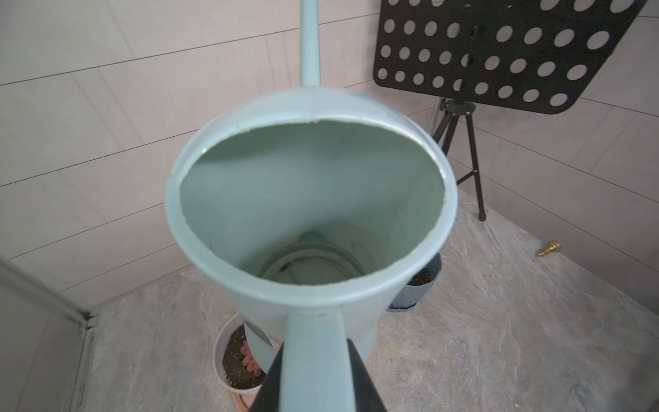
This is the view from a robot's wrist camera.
the white pot at (221,352) z distance from camera:
39.3 centimeters
3D dist the spot at (143,215) to the white pot at (221,352):
35.5 centimeters
the spot at (449,261) camera depth:
58.9 centimeters
nearer of the spot at (169,334) and the spot at (513,211):
The spot at (169,334)
